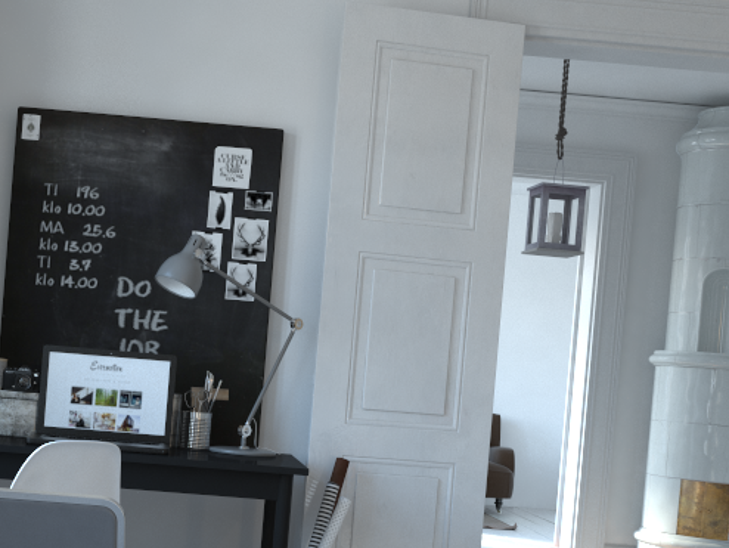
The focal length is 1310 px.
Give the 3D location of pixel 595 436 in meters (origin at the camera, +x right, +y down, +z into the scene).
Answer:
(1.37, 0.97, 7.93)

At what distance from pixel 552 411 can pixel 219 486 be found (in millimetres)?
8386

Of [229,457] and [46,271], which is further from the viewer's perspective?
[46,271]

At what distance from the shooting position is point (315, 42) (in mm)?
4827

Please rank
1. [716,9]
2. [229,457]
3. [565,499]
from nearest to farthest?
1. [229,457]
2. [716,9]
3. [565,499]

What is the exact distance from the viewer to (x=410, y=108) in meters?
4.72

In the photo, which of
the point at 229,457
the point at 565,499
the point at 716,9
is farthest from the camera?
the point at 565,499

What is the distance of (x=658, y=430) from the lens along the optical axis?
769 cm

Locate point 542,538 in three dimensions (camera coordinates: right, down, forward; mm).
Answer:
(1291, 1923, 9591)

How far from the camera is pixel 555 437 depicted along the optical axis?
39.5 feet

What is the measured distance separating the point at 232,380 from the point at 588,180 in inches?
157

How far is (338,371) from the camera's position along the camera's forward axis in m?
4.59

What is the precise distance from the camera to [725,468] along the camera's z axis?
743 centimetres

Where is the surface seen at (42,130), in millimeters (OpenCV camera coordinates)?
(-1143, -511, 4614)

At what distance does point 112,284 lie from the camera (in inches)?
181

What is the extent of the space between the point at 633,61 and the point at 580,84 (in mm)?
2641

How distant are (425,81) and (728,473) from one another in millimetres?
3687

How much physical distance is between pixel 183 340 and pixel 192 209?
1.54 ft

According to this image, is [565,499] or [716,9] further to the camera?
[565,499]

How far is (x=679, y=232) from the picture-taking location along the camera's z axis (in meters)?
7.85

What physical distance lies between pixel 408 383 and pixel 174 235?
0.98 m

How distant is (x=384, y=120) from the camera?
470 cm

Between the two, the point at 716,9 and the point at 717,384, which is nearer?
the point at 716,9
